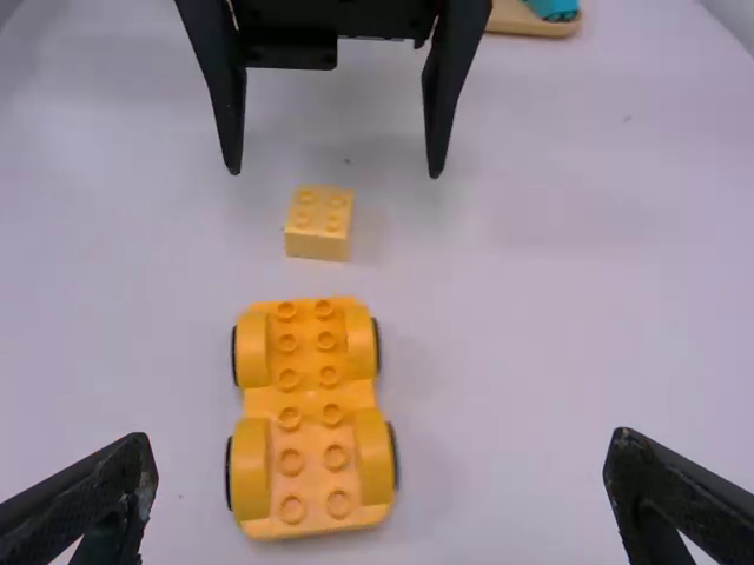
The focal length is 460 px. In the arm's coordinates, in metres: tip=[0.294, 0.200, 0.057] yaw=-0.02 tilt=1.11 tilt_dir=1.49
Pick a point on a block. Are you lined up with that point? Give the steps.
Block: at (318, 226)
Going straight down, the gripper lands at: (357, 528)
Gap right in the image ~ -0.024 m
Gap up in the image ~ 0.138 m
Image right, in the arm's axes = (cos(yaw), sin(yaw)) = (cos(-0.02), sin(-0.02)) = (1.000, -0.020)
Image up, in the arm's axes = (-sin(yaw), cos(yaw)) = (0.020, 1.000)
Move = gap right * image right + gap up * image up = -0.024 * (1.000, -0.020) + 0.138 * (0.020, 1.000) = (-0.021, 0.138) m
Target = tip + move = (0.294, 0.200) + (-0.021, 0.138) = (0.273, 0.338) m
Distance to move = sqrt((-0.021)**2 + 0.138**2) = 0.140 m
Lined up (within 0.02 m)? 0.140 >= 0.02, so no
